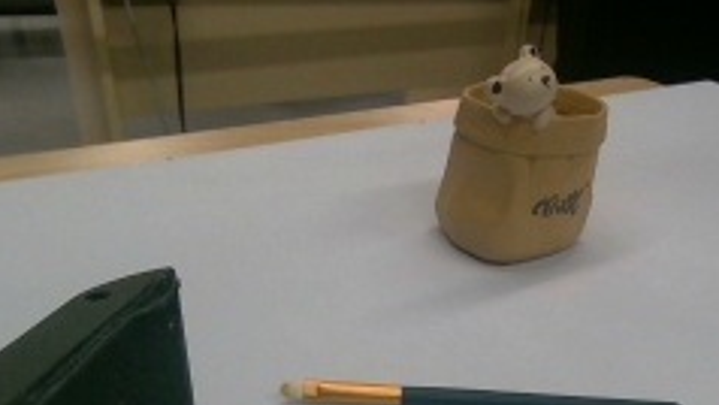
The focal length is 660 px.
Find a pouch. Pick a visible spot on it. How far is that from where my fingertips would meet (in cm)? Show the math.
Where the fingertips would meet: at (499, 295), depth ≈ 11.2 cm
Pouch: at (521, 179), depth ≈ 31.6 cm
Ahead = object depth - fingertip depth = 31.6 - 11.2 = 20.4 cm
Right of the fingertips ≈ 2.9 cm
Down from the fingertips ≈ -5.2 cm
Total distance = √(ahead² + right² + down²) = √(20.4² + 2.9² + (-5.2)²) = 21.3 cm
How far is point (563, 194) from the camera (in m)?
0.330
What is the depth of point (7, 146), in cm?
215.4
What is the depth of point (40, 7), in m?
3.136
